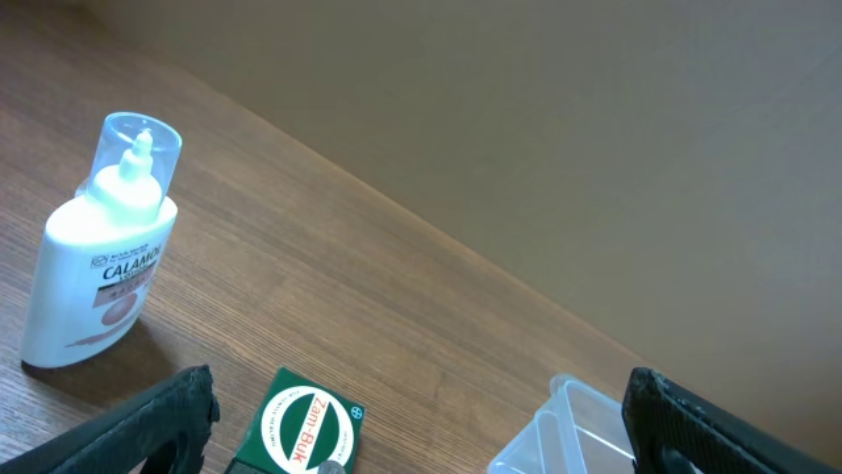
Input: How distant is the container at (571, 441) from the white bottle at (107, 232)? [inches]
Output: 10.2
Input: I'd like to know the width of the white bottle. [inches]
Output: 2.1
